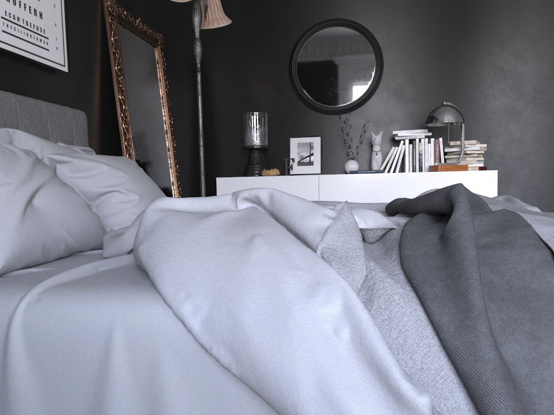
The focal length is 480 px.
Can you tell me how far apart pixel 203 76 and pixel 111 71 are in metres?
1.60

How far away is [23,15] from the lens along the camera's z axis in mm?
2541

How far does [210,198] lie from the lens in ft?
4.81

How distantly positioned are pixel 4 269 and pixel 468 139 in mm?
4249

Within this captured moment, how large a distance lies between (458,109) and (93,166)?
306 cm

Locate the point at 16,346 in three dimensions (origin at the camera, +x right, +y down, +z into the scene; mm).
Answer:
(-618, 308, 1137)

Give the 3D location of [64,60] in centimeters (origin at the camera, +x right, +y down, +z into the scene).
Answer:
(-128, -95, 289)

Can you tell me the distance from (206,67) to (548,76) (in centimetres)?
328

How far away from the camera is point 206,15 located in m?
3.65

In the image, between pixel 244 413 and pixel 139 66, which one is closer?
pixel 244 413

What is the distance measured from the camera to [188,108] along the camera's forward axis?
16.4ft

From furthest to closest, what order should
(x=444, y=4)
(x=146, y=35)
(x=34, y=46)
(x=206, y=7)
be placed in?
(x=444, y=4) > (x=146, y=35) > (x=206, y=7) > (x=34, y=46)

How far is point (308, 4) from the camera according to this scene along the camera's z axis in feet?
15.5

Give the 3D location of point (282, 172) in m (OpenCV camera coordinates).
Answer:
(0.06, -0.45, 4.89)

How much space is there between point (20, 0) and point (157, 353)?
2.30 m

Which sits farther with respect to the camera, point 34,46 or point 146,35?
point 146,35

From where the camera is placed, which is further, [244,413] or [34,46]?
[34,46]

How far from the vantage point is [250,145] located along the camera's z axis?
15.2 feet

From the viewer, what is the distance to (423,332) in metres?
0.93

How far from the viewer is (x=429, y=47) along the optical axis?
458 centimetres

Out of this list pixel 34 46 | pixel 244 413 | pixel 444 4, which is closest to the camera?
pixel 244 413

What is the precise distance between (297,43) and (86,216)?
3.56 m

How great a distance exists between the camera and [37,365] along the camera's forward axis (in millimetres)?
1140
